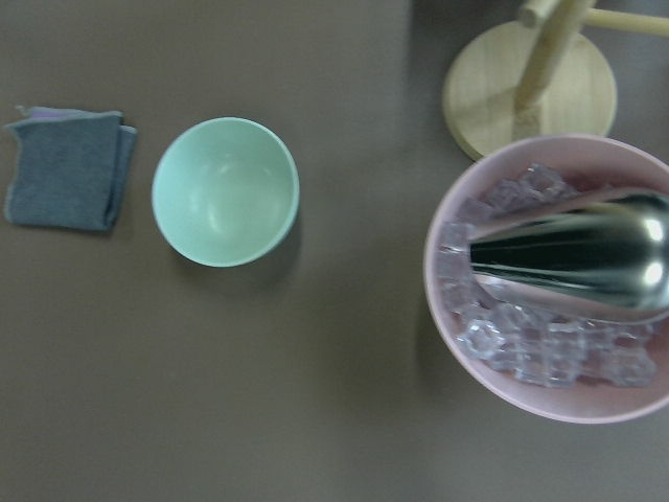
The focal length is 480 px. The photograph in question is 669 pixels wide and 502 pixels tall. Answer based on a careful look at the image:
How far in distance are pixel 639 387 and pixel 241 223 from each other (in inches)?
13.98

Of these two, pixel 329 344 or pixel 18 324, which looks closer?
pixel 329 344

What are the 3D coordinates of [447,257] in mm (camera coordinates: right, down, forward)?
(87, 6, 374)

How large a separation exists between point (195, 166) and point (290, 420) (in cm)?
26.0

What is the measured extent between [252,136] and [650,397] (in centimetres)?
37.5

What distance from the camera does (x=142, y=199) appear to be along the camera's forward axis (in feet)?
1.646

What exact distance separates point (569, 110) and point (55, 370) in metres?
0.558

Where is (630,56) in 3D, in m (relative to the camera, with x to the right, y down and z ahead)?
(0.273, -0.178, 0.445)

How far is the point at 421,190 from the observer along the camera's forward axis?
45.6 cm

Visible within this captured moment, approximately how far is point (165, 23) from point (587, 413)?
0.544 metres

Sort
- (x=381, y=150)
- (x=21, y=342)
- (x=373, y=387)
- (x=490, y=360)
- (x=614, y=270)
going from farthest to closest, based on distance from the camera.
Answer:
1. (x=21, y=342)
2. (x=381, y=150)
3. (x=373, y=387)
4. (x=490, y=360)
5. (x=614, y=270)

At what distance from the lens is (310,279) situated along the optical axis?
1.513 feet

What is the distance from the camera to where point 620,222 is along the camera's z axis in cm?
31.9

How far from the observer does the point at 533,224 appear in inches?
13.55

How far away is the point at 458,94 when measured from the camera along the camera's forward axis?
45.5 cm

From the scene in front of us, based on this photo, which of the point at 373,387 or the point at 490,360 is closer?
the point at 490,360

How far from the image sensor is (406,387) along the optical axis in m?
0.433

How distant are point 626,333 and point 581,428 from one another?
10.3cm

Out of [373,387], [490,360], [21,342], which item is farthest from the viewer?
[21,342]

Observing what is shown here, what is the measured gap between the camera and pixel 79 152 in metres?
0.512

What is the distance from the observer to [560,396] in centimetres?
35.6

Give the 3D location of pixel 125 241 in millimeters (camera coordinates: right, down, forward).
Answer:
(-216, -9, 498)
